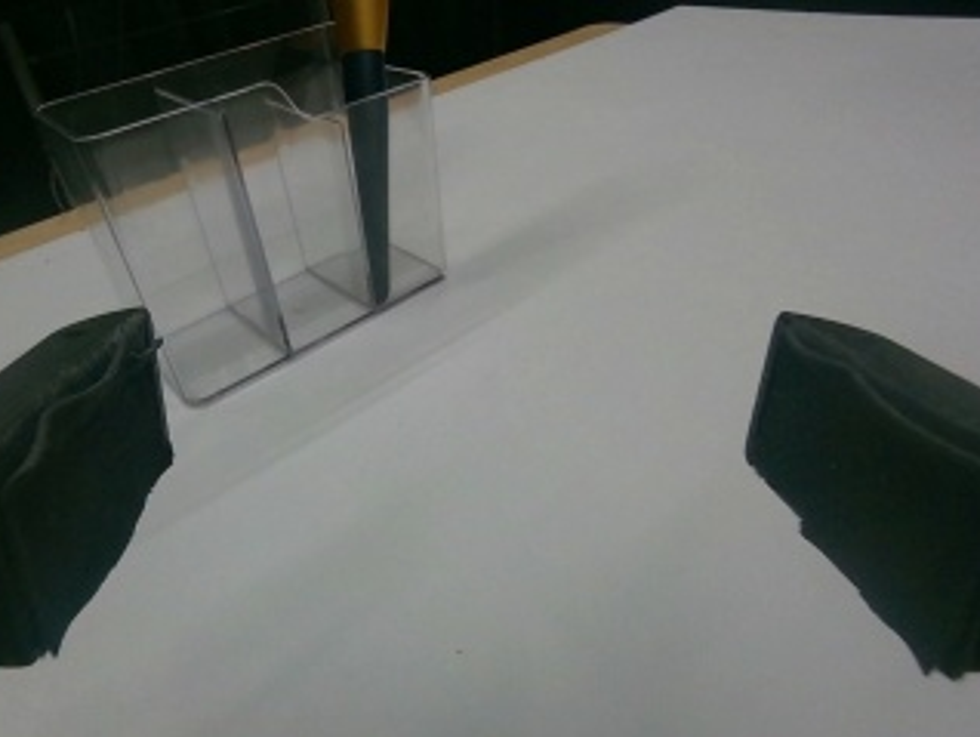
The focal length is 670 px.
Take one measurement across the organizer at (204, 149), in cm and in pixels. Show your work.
True size ≈ 11.5 cm
Edge pixels: (206, 59), (345, 325)
Size in the image = √((345 - 206)² + (325 - 59)²) = 300 px
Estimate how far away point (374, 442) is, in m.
0.220
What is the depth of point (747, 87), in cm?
45.4
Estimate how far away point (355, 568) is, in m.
0.182
